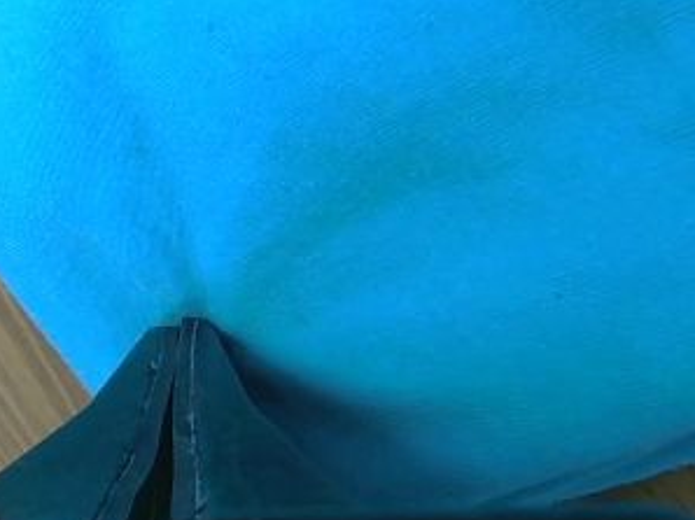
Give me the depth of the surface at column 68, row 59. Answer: 12.1 cm
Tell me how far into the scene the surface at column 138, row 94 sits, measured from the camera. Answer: 12.0 cm
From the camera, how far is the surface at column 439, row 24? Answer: 10.1 cm
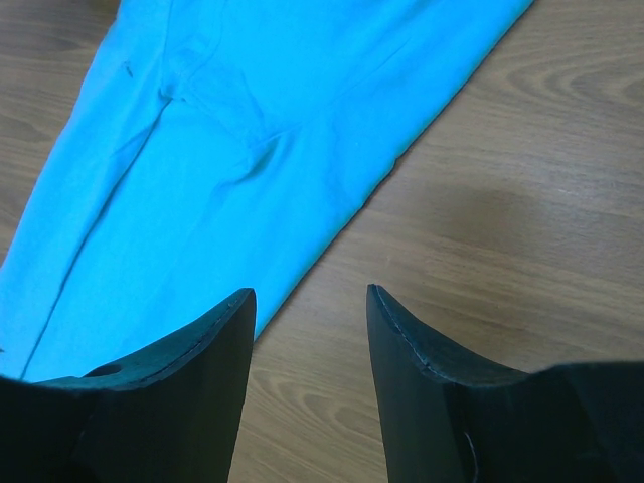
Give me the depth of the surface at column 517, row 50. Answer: 19.8 cm
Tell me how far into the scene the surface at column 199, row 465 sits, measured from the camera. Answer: 8.3 cm
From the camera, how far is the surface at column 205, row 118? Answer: 27.2 cm
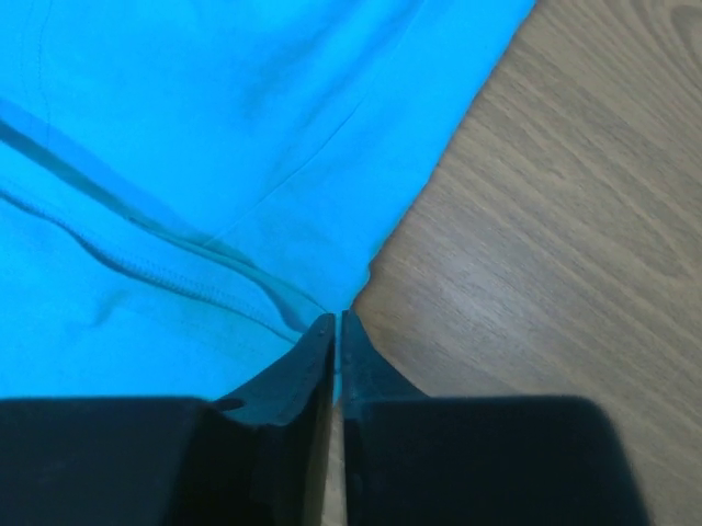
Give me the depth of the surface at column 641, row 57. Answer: 16.7 cm
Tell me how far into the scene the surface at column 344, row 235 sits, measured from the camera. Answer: 17.4 cm
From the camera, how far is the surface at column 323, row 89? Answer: 16.4 cm
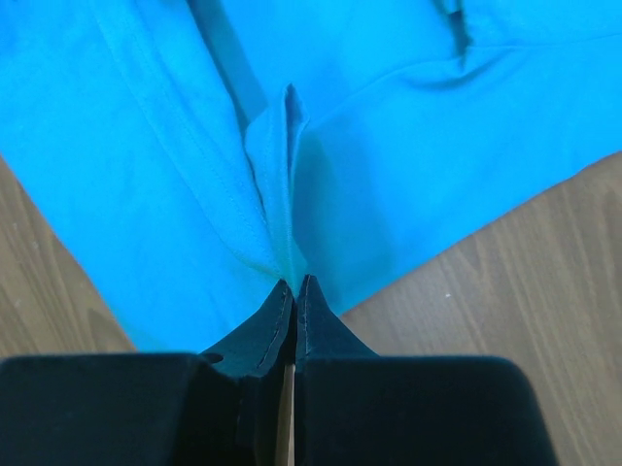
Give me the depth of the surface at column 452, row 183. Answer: 18.7 cm
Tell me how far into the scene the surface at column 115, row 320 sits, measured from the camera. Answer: 22.0 cm
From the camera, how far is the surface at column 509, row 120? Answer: 18.1 cm
